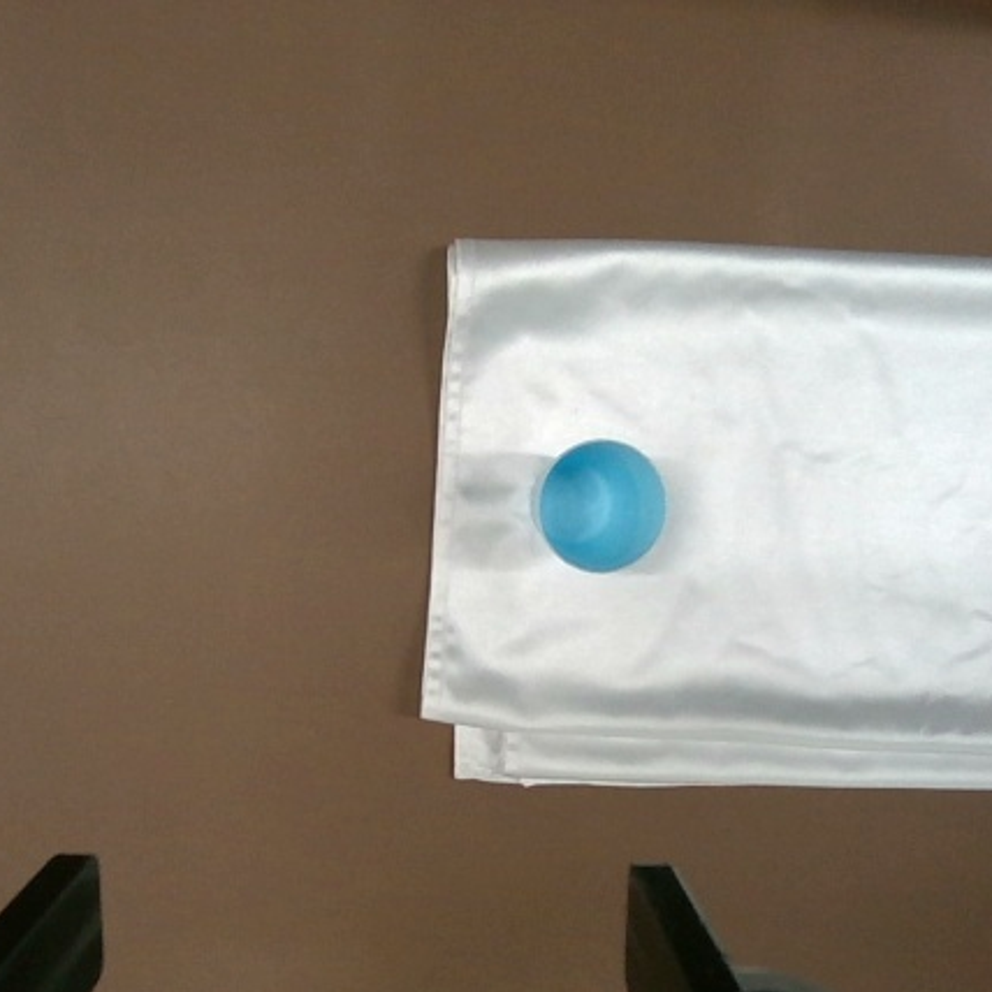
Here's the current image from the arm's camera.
Which way should the end effector shift to line up with the blue cup, left or right? Tell me briefly. Right, judging by the image.
How much reach is still needed along the approach axis to get level with the blue cup? Round it. Tell me briefly. Close to 37 centimetres.
